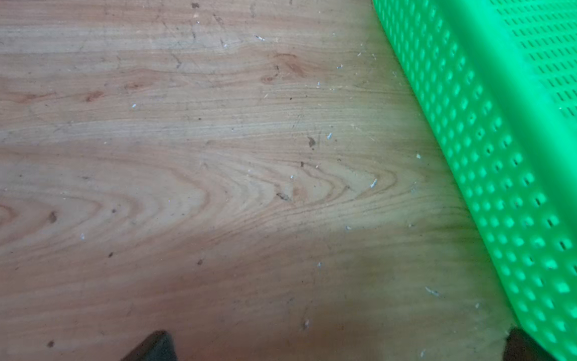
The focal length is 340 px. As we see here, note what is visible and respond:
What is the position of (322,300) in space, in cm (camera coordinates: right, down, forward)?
(1.7, 5.1, 15.8)

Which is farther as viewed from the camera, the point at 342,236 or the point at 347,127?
the point at 347,127

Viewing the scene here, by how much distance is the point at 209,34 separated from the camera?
226 mm

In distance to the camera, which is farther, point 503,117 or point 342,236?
point 342,236

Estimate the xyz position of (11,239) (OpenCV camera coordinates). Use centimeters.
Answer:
(-12.0, 2.4, 17.0)

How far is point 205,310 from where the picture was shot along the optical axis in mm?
157

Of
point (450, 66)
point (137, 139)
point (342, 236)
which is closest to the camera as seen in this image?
point (450, 66)

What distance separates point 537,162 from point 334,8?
0.194 meters

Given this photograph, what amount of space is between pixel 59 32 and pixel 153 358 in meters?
0.210

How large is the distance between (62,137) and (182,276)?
0.097m

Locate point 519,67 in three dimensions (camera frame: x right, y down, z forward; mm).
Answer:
(73, -33, 96)

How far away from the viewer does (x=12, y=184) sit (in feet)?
0.595

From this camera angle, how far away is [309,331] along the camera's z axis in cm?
15.2

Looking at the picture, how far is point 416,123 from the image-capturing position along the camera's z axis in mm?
199

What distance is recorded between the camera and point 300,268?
0.163m

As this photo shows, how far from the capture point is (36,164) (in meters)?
0.186

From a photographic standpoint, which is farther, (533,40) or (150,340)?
(533,40)

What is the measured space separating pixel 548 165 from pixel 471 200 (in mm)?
80

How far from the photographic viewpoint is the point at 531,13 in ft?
0.788

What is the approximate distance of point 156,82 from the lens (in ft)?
0.684

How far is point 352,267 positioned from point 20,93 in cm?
19.9

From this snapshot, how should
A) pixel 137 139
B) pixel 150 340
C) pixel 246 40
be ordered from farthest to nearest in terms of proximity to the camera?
1. pixel 246 40
2. pixel 137 139
3. pixel 150 340

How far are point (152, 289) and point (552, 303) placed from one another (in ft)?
0.540
